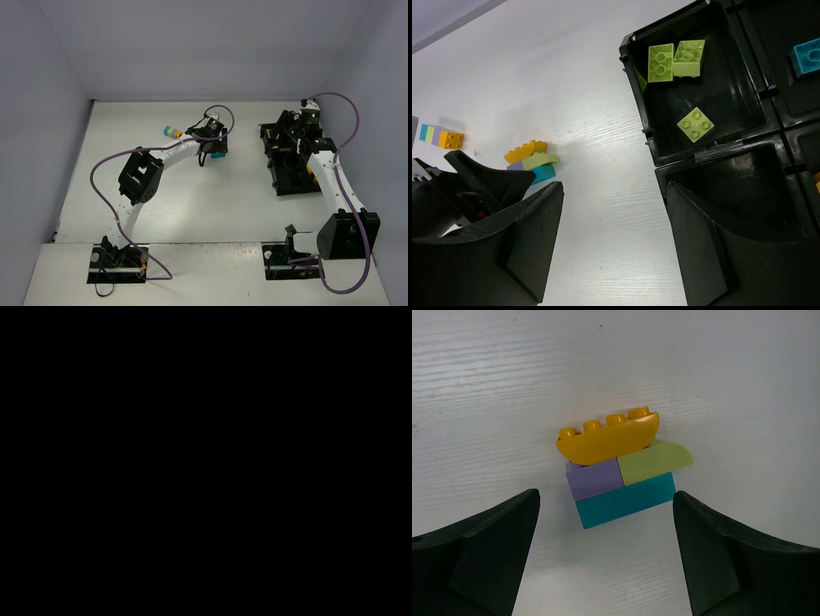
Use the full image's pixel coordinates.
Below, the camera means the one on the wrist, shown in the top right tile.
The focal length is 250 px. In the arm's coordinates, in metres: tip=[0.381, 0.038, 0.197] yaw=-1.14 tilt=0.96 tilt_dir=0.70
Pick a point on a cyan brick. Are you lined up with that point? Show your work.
Cyan brick: pixel (807, 57)
Spot straight below the gripper: (656, 178)
Gap right in the image: about 0.149 m
Gap up in the image: about 0.123 m
Image right, in the arm's axes = (cos(yaw), sin(yaw)) = (cos(-1.14), sin(-1.14)) = (0.418, -0.909)
Image up, in the arm's axes = (-sin(yaw), cos(yaw)) = (0.909, 0.418)
Move = gap right * image right + gap up * image up = 0.149 * (0.418, -0.909) + 0.123 * (0.909, 0.418) = (0.174, -0.084) m
Target = tip + move = (0.381, 0.038) + (0.174, -0.084) = (0.555, -0.046) m
Distance to move = sqrt(0.174^2 + (-0.084)^2) = 0.193 m
Lined up (within 0.02 m)? 0.193 >= 0.02, so no
